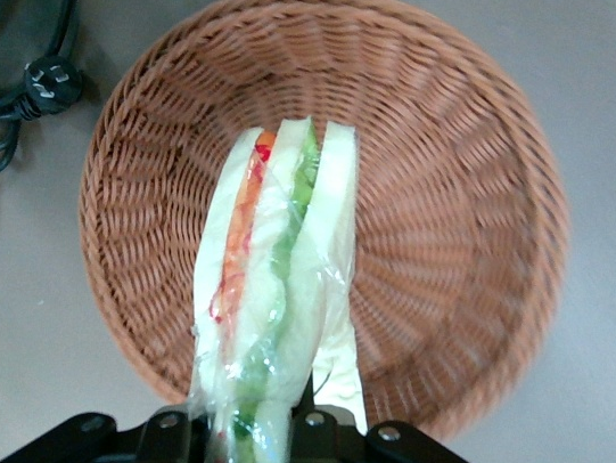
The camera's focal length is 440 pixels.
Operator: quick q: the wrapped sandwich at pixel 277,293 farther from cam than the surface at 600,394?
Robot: nope
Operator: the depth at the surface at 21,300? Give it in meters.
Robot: 0.380 m.
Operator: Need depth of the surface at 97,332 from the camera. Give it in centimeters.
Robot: Around 37.1 cm.
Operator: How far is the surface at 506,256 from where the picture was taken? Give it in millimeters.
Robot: Its depth is about 260 mm.
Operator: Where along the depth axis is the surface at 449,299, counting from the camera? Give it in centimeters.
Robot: The surface at 449,299 sits about 29.1 cm away.
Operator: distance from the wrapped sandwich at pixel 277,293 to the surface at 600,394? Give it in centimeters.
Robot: My estimate is 28.7 cm.
